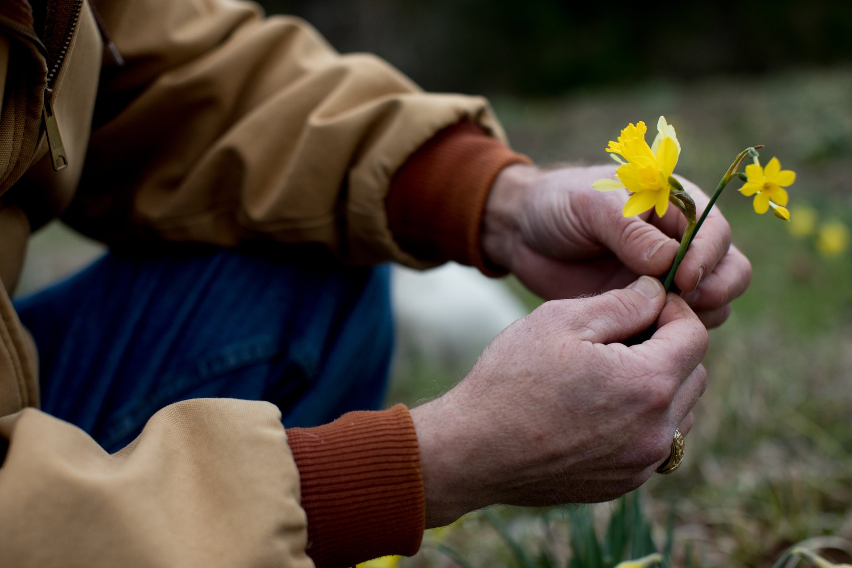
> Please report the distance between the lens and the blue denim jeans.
23.7 inches
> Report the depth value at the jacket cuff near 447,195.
25.6 inches
